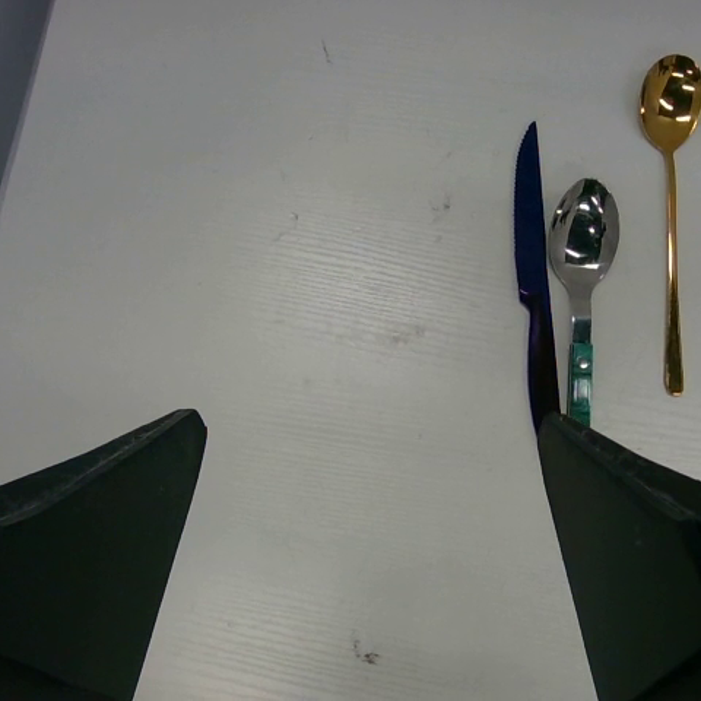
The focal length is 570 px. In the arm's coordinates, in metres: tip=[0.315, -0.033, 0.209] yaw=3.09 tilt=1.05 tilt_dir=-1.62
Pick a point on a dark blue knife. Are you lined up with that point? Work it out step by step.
Dark blue knife: pixel (530, 279)
Going straight down, the gripper lands at: (383, 443)
Error right in the picture ≈ 0.089 m
Error up in the picture ≈ 0.099 m
Picture right, in the arm's axes = (cos(yaw), sin(yaw)) = (cos(3.09), sin(3.09)) = (-0.999, 0.052)
Picture up, in the arm's axes = (-sin(yaw), cos(yaw)) = (-0.052, -0.999)
Move = error right × picture right + error up × picture up = 0.089 × (-0.999, 0.052) + 0.099 × (-0.052, -0.999) = (-0.094, -0.094) m
Goal = tip + move = (0.315, -0.033) + (-0.094, -0.094) = (0.221, -0.127) m
Distance to move = √((-0.094)² + (-0.094)²) = 0.133 m
Lined up (within 0.02 m)? 0.133 ≥ 0.02, so no
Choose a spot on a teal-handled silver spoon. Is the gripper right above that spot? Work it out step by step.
Teal-handled silver spoon: pixel (580, 257)
Going straight down, the gripper lands at: (383, 443)
Error right in the picture ≈ 0.115 m
Error up in the picture ≈ 0.107 m
Picture right, in the arm's axes = (cos(yaw), sin(yaw)) = (cos(3.09), sin(3.09)) = (-0.999, 0.052)
Picture up, in the arm's axes = (-sin(yaw), cos(yaw)) = (-0.052, -0.999)
Move = error right × picture right + error up × picture up = 0.115 × (-0.999, 0.052) + 0.107 × (-0.052, -0.999) = (-0.120, -0.101) m
Goal = tip + move = (0.315, -0.033) + (-0.120, -0.101) = (0.195, -0.134) m
Distance to move = √((-0.120)² + (-0.101)²) = 0.157 m
Lined up (within 0.02 m)? 0.157 ≥ 0.02, so no
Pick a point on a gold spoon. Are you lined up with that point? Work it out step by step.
Gold spoon: pixel (671, 132)
Going straight down, the gripper lands at: (383, 443)
Error right in the picture ≈ 0.175 m
Error up in the picture ≈ 0.189 m
Picture right, in the arm's axes = (cos(yaw), sin(yaw)) = (cos(3.09), sin(3.09)) = (-0.999, 0.052)
Picture up, in the arm's axes = (-sin(yaw), cos(yaw)) = (-0.052, -0.999)
Move = error right × picture right + error up × picture up = 0.175 × (-0.999, 0.052) + 0.189 × (-0.052, -0.999) = (-0.185, -0.180) m
Goal = tip + move = (0.315, -0.033) + (-0.185, -0.180) = (0.130, -0.213) m
Distance to move = √((-0.185)² + (-0.180)²) = 0.258 m
Lined up (within 0.02 m)? 0.258 ≥ 0.02, so no
